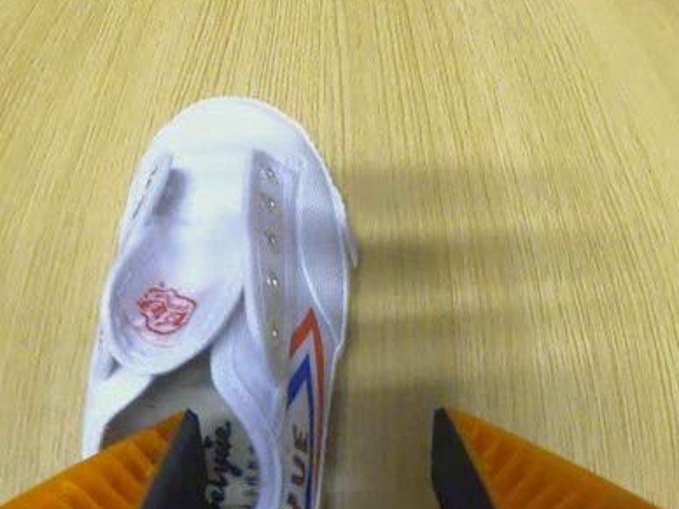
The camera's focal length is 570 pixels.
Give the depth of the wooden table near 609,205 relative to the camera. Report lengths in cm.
24.7cm

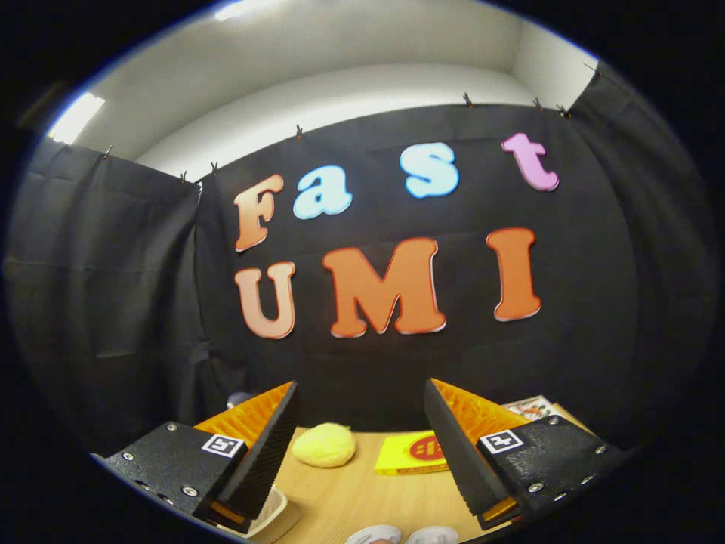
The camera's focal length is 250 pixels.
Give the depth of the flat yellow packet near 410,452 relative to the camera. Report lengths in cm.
42.8cm

